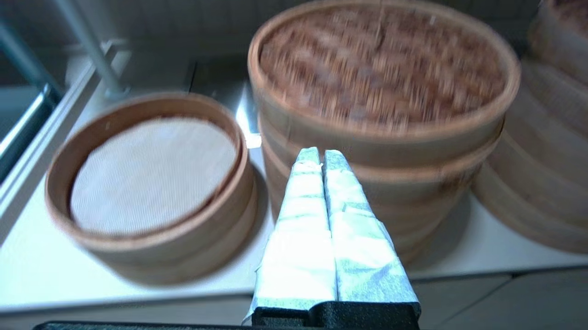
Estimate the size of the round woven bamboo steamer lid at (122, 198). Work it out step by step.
Real size ≈ 25.8 cm
Endpoints: (51, 216), (251, 167)
Apparent size = √((251 − 51)² + (216 − 167)²) = 206 px
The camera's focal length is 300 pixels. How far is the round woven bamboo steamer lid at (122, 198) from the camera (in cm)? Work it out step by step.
Depth = focal length × real size ÷ apparent size = 300 × 25.8 ÷ 206 = 37.6 cm
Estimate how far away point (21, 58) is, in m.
0.627
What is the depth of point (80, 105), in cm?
68.0
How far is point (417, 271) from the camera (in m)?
0.449
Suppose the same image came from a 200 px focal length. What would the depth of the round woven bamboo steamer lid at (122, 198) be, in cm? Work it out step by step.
Depth = focal length × real size ÷ apparent size = 200 × 25.8 ÷ 206 = 25.0 cm
